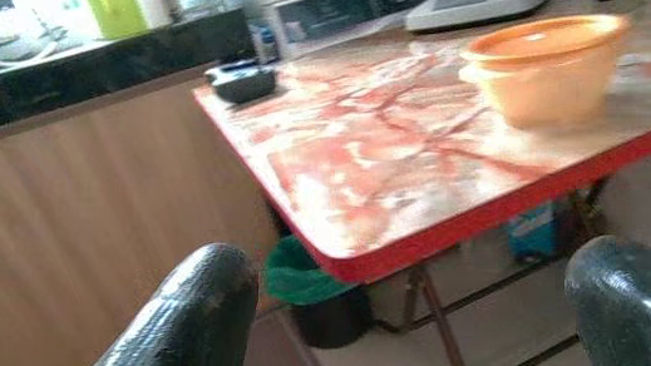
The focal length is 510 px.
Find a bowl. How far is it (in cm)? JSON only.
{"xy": [545, 64], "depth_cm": 35.2}
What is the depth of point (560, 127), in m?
0.39
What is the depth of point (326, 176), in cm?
40.9
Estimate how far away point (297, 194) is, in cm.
38.7
